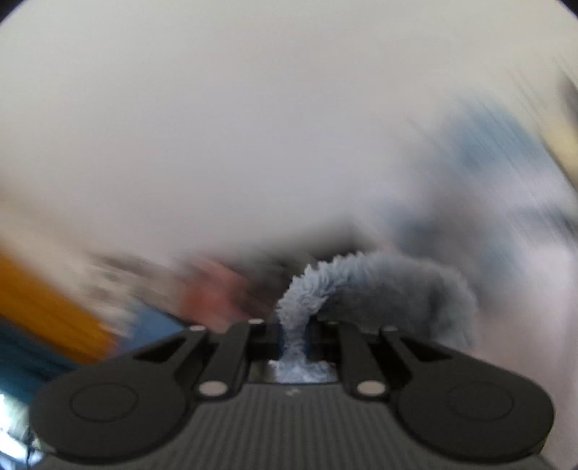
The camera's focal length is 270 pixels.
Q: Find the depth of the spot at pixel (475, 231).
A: 26.3 centimetres
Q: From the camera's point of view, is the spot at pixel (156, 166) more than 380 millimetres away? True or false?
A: true
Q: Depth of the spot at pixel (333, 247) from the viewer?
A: 52.5 centimetres
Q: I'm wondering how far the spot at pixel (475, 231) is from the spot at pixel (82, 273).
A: 143.9 centimetres
